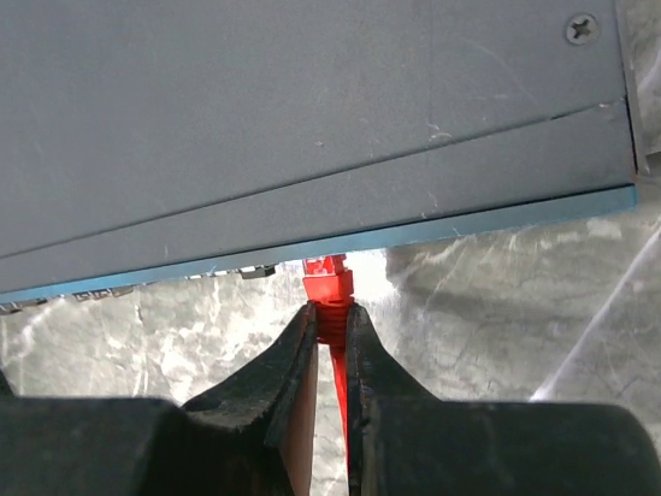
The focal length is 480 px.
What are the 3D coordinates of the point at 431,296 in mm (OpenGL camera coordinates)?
(35, -17, -161)

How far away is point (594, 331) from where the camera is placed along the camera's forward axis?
136 millimetres

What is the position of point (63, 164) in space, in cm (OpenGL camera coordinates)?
(-9.9, 3.1, -17.9)

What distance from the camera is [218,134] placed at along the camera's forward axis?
143 mm

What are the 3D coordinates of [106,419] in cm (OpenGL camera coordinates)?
(-1.6, -1.2, -3.4)

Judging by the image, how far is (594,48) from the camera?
0.097 meters

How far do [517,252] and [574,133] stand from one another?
51 mm

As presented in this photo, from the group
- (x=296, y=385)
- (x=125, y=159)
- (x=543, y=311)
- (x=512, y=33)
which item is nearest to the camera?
(x=296, y=385)

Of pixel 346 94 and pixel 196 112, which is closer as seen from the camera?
pixel 346 94

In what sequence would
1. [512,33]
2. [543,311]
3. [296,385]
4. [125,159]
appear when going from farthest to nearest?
[125,159]
[543,311]
[512,33]
[296,385]

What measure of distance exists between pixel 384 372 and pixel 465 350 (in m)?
0.079

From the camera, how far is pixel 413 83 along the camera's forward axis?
11.4 cm

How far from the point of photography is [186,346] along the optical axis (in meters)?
0.234

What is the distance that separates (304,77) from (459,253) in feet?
0.238

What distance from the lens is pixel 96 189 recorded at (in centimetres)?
17.2

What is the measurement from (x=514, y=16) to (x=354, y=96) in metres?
0.041

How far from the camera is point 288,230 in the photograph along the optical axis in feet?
0.444

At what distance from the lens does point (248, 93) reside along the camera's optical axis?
0.446 ft

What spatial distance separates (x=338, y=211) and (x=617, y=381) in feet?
0.319

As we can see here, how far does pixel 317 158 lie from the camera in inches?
5.05

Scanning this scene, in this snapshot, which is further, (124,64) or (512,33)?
(124,64)

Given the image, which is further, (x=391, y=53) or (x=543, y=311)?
(x=543, y=311)

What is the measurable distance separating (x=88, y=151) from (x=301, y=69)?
90 mm
